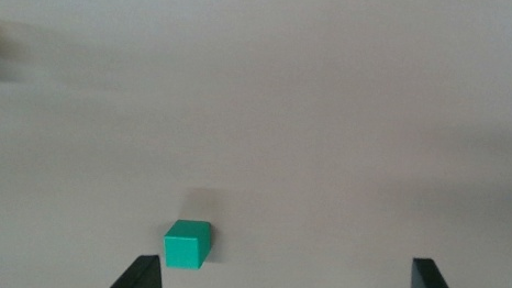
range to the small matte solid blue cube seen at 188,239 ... 58 cm.
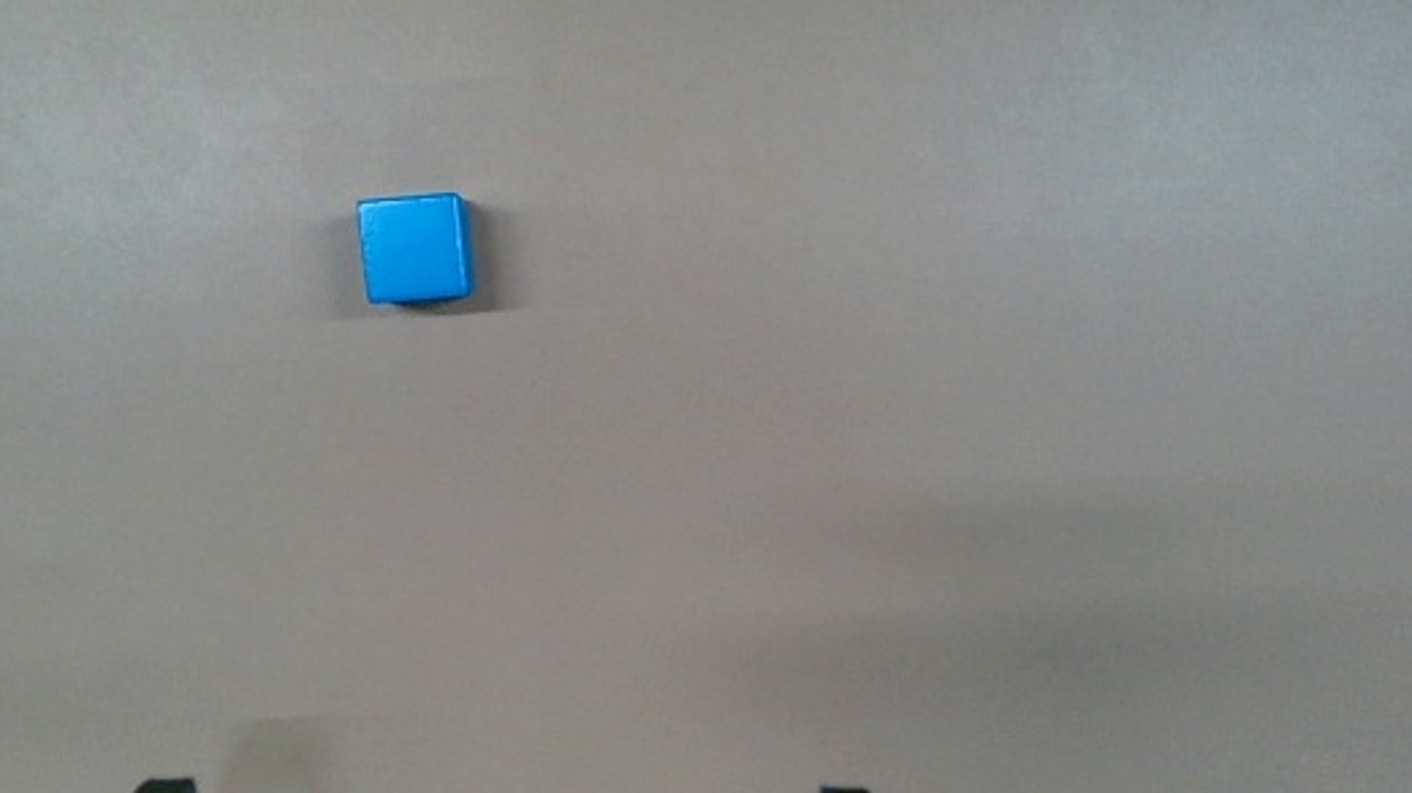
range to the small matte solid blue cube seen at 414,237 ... 51 cm.
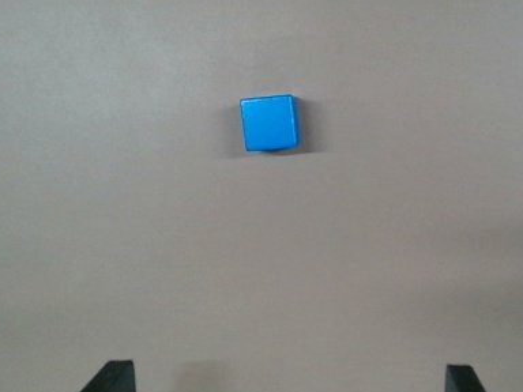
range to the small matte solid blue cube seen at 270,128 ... 50 cm.
